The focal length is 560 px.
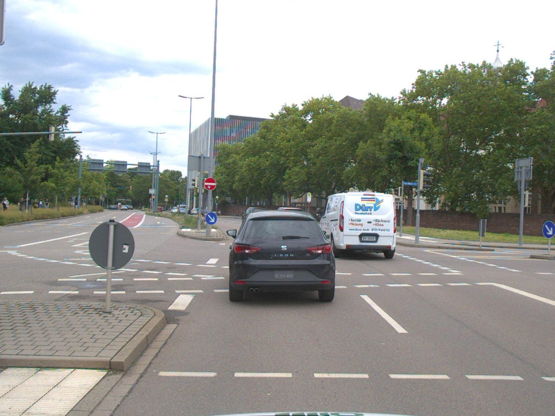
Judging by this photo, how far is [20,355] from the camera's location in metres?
5.45

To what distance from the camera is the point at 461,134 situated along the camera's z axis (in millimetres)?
62087

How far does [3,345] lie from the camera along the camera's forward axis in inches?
227

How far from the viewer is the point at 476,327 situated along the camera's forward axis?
7.58 m

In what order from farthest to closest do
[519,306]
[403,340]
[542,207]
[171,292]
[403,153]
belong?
[542,207] → [403,153] → [171,292] → [519,306] → [403,340]

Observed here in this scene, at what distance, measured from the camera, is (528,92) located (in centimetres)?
6201

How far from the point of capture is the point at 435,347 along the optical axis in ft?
21.2

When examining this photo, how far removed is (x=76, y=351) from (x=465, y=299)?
6.84m

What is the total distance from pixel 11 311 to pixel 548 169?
62909 millimetres

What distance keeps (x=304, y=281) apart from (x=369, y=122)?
67695mm

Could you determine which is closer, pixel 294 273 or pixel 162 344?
pixel 162 344

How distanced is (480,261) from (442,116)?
2051 inches

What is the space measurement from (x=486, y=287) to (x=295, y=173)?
223 ft

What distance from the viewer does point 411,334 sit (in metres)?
7.12

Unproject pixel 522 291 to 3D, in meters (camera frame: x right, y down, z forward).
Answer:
(4.89, 1.59, 11.07)

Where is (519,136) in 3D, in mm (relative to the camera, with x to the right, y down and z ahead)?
(26509, -7494, 60732)

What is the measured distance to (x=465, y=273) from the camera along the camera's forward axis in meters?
14.2

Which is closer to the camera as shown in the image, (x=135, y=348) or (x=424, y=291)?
(x=135, y=348)

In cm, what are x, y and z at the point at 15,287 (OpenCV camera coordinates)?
(-490, 142, 1058)

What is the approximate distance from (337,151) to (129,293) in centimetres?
6541

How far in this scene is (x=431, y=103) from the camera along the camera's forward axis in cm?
6475

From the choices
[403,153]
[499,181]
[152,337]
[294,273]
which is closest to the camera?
[152,337]

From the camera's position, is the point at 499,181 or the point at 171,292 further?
the point at 499,181
